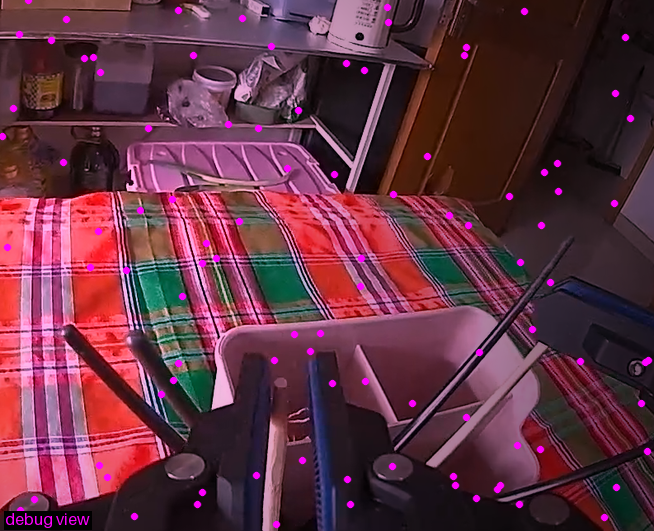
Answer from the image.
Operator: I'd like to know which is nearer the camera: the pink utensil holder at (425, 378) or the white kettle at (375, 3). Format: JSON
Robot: {"estimate": "pink utensil holder"}
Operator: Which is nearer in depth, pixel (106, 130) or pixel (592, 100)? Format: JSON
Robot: {"estimate": "pixel (106, 130)"}
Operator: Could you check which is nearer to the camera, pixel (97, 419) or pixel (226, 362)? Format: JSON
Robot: {"estimate": "pixel (226, 362)"}
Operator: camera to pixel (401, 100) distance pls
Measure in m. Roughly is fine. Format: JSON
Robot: {"estimate_m": 1.36}
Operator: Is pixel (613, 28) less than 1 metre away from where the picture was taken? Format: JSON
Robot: {"estimate": false}
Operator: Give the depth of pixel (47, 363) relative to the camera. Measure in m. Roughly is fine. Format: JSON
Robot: {"estimate_m": 0.31}
